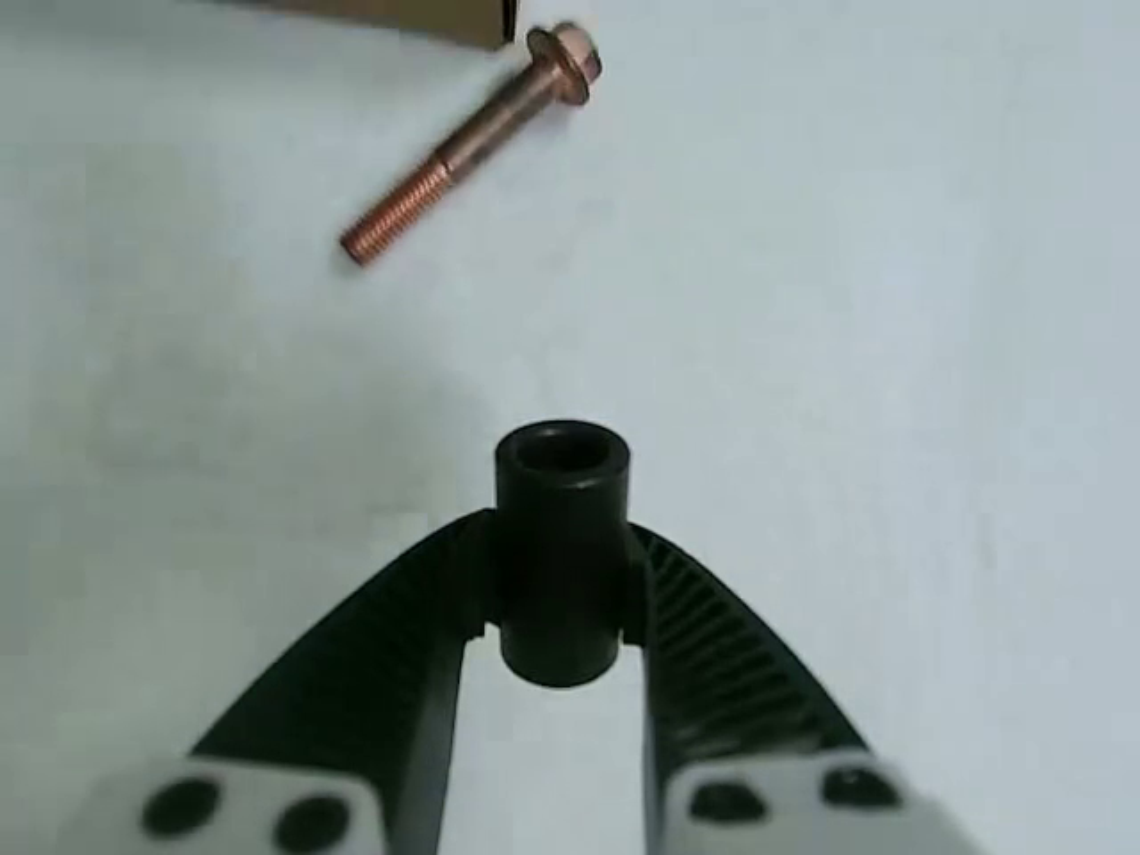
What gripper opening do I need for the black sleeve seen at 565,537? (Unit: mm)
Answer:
22
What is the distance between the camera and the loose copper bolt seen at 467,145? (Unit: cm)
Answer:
18.9
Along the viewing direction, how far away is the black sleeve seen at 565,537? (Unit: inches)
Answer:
4.5
